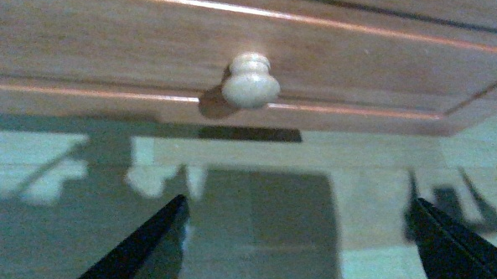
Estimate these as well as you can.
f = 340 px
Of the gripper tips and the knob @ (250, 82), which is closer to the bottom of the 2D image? The gripper tips.
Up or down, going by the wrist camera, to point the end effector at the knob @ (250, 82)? Up.
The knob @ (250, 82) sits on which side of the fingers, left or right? Left.
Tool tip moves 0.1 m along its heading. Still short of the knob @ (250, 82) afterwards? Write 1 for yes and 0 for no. 0
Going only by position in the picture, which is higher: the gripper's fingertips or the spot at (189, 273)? The gripper's fingertips.
